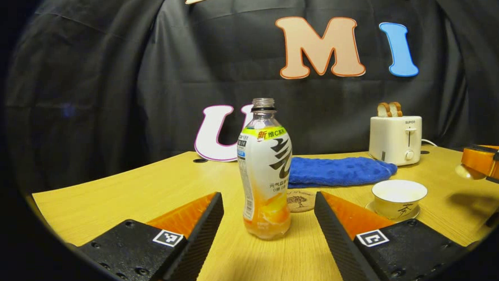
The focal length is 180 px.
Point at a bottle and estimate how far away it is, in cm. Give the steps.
Pixel: (263, 140)
Edges: (239, 168), (289, 168)
Size in pixels = 289 - 239 = 50 px
Physical size ≈ 4.9 cm
Depth = focal length × physical size / size in pixels = 180 × 4.9 / 50 = 17.6 cm
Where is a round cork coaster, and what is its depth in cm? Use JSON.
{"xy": [299, 197], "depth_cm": 29.5}
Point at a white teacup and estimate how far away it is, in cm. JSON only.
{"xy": [397, 207], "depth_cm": 15.6}
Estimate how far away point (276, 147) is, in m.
0.16
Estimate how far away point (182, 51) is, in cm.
73.7
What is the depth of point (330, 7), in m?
0.63
